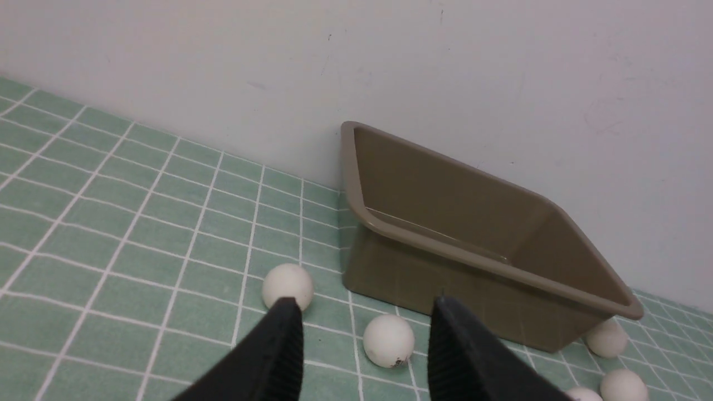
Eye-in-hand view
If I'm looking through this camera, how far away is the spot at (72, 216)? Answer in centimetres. 38.9 centimetres
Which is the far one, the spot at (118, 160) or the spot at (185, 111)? the spot at (185, 111)
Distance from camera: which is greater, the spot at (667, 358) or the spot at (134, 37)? the spot at (667, 358)
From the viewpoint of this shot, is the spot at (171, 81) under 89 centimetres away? yes
